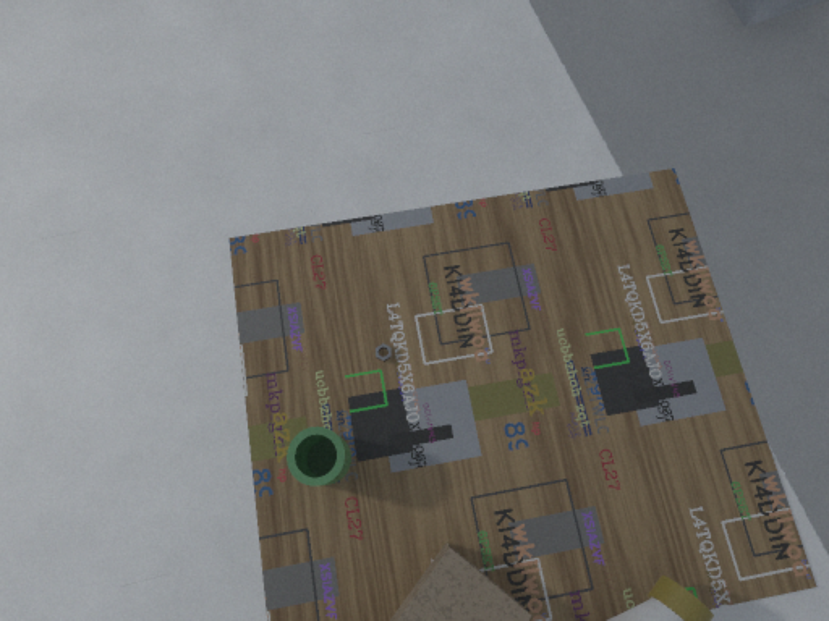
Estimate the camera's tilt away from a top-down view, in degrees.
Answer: about 16°
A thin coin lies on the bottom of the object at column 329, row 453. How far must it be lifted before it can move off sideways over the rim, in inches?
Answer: about 1.6 inches
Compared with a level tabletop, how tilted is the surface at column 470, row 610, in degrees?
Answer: about 0°
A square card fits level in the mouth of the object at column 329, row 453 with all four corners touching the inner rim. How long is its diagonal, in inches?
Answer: about 0.9 inches
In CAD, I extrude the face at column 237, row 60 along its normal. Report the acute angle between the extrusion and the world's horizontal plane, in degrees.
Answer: about 90°
